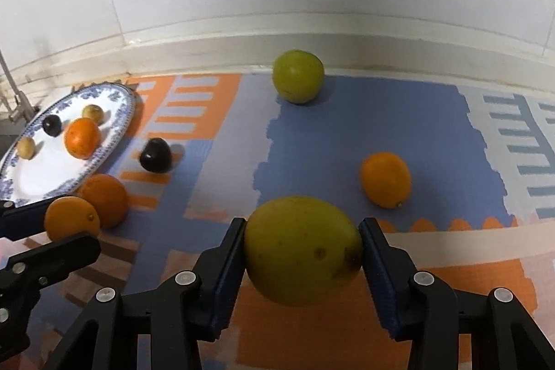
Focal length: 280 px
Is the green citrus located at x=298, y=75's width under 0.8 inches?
no
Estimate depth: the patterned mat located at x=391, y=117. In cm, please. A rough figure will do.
The depth is 25 centimeters.
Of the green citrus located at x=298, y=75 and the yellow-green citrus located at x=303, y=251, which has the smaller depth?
The yellow-green citrus, it seems.
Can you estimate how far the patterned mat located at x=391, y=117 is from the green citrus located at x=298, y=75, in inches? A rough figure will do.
My estimate is 4 inches.
